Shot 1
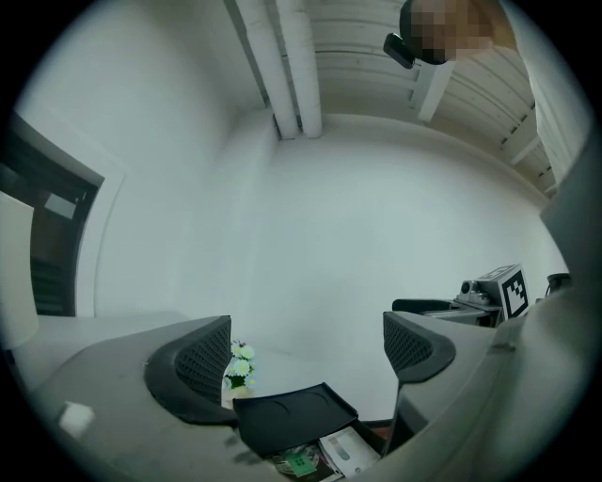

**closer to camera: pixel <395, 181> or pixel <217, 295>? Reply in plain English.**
Between pixel <395, 181> and pixel <217, 295>, the one that comes first in depth is pixel <217, 295>.

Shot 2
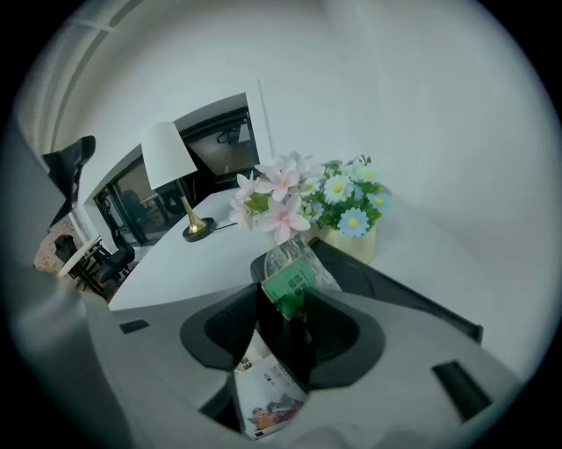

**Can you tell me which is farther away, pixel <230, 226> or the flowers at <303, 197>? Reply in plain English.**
From the camera's viewpoint, the farther of pixel <230, 226> and the flowers at <303, 197> is pixel <230, 226>.

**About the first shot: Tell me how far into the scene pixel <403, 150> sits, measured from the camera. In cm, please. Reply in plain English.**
Looking through the camera, pixel <403, 150> is about 92.9 centimeters away.

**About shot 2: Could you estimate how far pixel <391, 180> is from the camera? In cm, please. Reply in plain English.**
Pixel <391, 180> is at a depth of 50.8 centimeters.

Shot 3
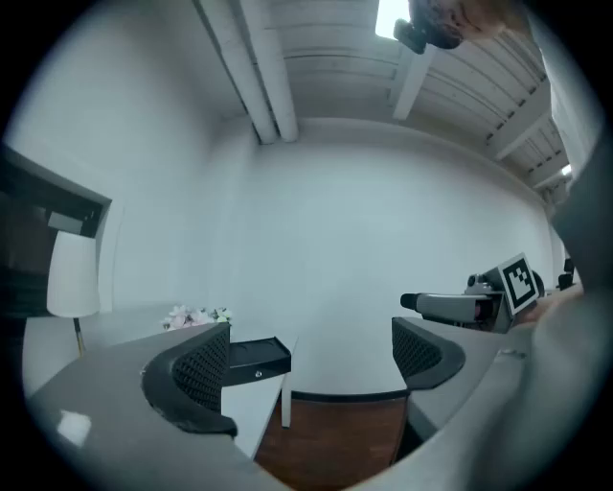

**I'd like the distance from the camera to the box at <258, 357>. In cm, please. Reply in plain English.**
The box at <258, 357> sits 38.1 centimeters from the camera.

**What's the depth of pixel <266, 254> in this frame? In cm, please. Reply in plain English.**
The camera is separated from pixel <266, 254> by 109.3 centimeters.

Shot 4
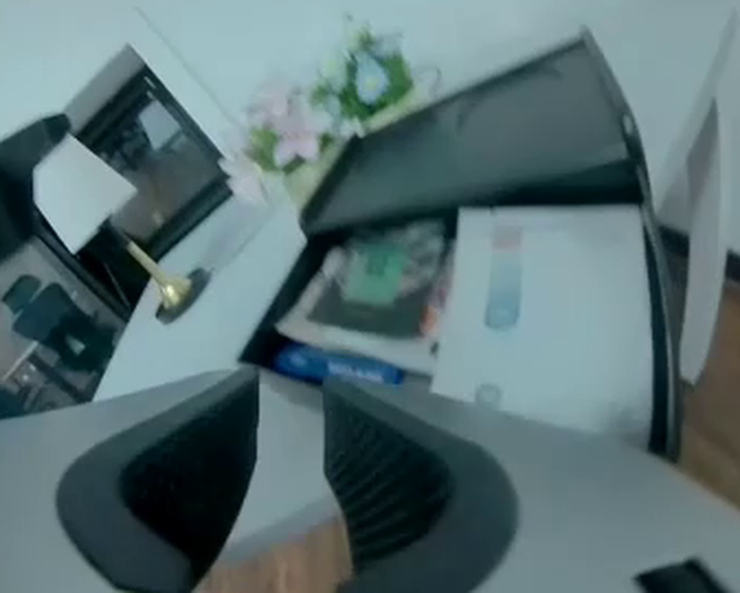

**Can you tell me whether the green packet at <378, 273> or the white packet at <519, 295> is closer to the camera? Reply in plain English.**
Comparing the green packet at <378, 273> with the white packet at <519, 295>, the nearer to the camera is the white packet.

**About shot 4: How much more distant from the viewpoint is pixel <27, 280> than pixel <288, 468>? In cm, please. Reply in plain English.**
How much farther pixel <27, 280> is than pixel <288, 468> from the camera: 130.1 centimeters.

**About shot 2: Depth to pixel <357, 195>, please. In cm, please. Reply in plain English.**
The depth of pixel <357, 195> is 16.4 centimeters.

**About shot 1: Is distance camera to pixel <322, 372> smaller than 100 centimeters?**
yes

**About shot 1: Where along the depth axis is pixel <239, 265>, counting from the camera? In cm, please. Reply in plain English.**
The camera sees pixel <239, 265> at a depth of 84.2 centimeters.

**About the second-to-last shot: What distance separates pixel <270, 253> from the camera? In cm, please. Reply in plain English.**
Pixel <270, 253> has a depth from the camera of 109.0 centimeters.

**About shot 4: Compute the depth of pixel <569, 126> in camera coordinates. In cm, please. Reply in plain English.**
The distance between the camera and pixel <569, 126> comes out to 16.6 centimeters.

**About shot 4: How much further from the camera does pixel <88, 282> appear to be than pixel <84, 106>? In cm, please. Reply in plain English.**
Depth-wise, pixel <88, 282> exceeds pixel <84, 106> by 46.9 centimeters.

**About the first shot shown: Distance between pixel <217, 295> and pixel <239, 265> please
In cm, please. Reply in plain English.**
The segment joining pixel <217, 295> and pixel <239, 265> has a length of 22.5 centimeters.

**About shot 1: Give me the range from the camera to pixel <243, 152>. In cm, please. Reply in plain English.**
From where the picture was taken, pixel <243, 152> is about 92.1 centimeters away.

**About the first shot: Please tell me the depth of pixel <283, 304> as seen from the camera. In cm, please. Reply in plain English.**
Pixel <283, 304> lies at roughly 82.3 centimeters from the camera.

